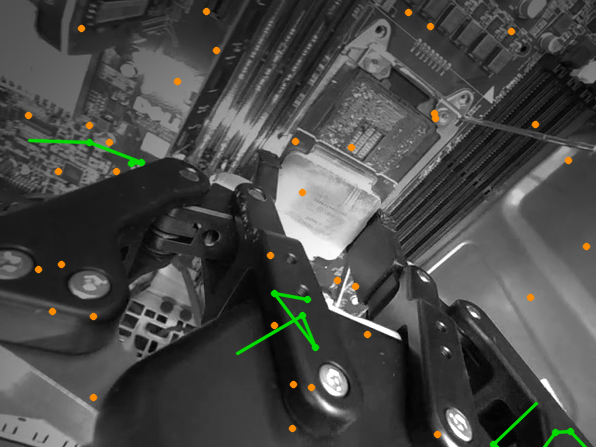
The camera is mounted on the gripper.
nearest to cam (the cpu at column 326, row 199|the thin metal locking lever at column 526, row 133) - The cpu
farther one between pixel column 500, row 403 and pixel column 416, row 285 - Pixel column 416, row 285
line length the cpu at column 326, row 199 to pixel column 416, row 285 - 48 millimetres
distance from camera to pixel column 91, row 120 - 201 millimetres
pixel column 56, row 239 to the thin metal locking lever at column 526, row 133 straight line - 210 millimetres
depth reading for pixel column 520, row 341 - 171 millimetres
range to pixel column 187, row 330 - 299 millimetres
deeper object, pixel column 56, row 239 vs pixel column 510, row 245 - Pixel column 510, row 245
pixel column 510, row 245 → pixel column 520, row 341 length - 54 millimetres
